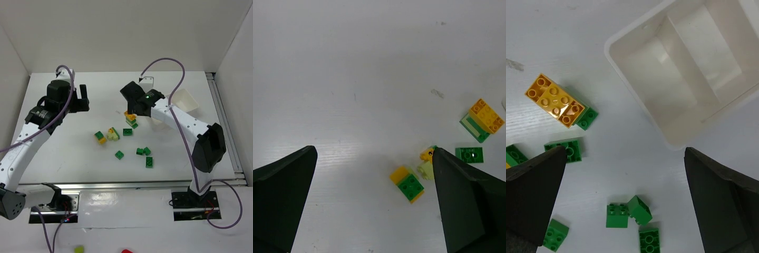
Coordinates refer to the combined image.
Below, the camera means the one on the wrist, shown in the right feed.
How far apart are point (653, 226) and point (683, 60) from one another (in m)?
0.262

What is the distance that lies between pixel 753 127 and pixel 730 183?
1.005 ft

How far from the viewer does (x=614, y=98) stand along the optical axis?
0.310 meters

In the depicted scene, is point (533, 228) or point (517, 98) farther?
point (517, 98)

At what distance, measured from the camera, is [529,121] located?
300 mm

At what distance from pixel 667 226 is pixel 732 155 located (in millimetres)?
160

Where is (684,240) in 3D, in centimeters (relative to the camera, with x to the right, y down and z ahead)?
(8.9, 19.3, 34.8)

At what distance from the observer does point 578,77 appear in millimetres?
301

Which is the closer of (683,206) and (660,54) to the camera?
(660,54)

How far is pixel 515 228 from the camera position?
8.8cm

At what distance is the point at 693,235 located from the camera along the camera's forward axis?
348 mm

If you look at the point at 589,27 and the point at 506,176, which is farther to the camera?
the point at 589,27

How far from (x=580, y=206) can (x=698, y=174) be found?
0.832 ft

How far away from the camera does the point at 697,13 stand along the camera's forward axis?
1.025ft

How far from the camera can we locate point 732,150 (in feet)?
1.119

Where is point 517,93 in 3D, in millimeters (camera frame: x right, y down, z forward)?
(-164, -47, 294)

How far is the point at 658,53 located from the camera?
309 mm
